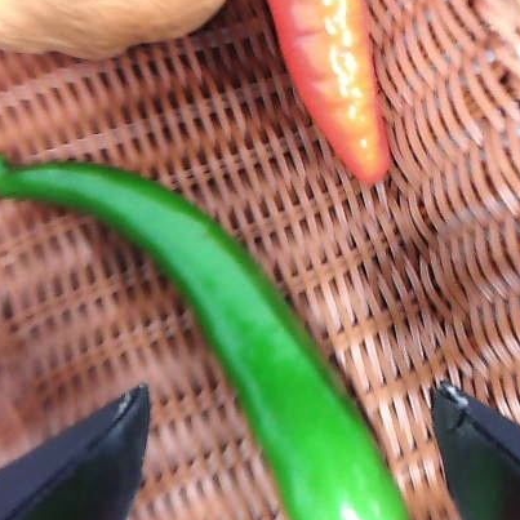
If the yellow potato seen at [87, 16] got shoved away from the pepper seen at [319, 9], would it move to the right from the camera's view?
no
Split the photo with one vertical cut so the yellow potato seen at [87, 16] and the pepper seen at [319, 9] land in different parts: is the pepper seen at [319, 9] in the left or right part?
right
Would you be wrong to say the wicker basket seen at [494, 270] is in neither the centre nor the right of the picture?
yes
